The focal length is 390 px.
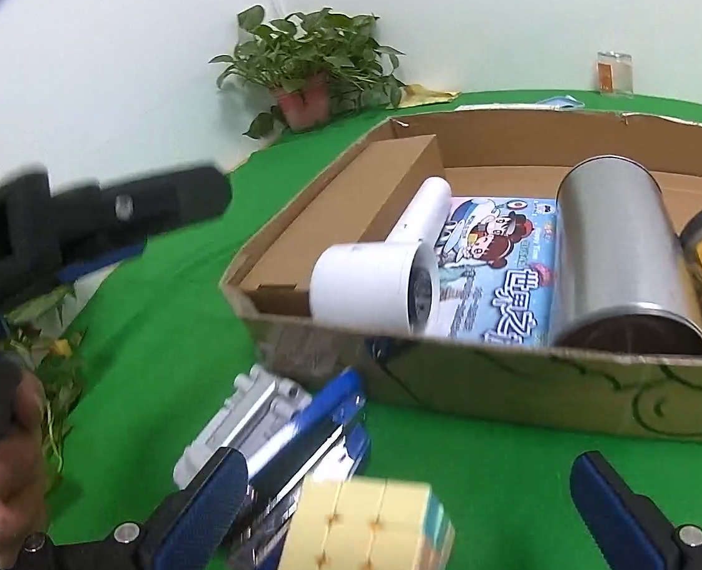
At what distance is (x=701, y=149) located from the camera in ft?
0.935

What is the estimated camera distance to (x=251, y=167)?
0.881m

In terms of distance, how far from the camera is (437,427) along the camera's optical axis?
211 mm

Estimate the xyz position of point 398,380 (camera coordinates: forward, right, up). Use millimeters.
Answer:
(207, 26, -53)

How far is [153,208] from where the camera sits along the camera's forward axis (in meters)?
0.113

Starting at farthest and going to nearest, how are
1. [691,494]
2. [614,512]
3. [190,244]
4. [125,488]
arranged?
1. [190,244]
2. [125,488]
3. [691,494]
4. [614,512]

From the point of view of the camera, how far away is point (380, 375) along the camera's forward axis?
21.2 cm

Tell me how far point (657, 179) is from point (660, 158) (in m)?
0.030

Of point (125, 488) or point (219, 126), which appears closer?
point (125, 488)

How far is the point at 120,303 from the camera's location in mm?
548

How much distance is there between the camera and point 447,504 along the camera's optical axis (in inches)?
6.77

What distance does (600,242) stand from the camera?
0.167 meters

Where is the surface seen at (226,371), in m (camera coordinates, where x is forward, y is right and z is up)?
(0.323, -0.113, -0.074)

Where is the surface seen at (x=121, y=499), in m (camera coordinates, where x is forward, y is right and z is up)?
(0.248, -0.207, -0.171)

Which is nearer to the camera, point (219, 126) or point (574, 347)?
point (574, 347)

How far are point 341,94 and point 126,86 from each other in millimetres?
583

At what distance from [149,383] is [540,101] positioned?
0.831 m

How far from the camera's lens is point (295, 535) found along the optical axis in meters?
0.133

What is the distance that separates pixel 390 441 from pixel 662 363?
0.521 feet

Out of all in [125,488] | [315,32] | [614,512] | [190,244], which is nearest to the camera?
[614,512]

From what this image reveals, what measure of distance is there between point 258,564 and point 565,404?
176mm

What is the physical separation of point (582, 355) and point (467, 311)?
0.299 feet

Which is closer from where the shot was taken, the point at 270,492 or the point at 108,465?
the point at 270,492
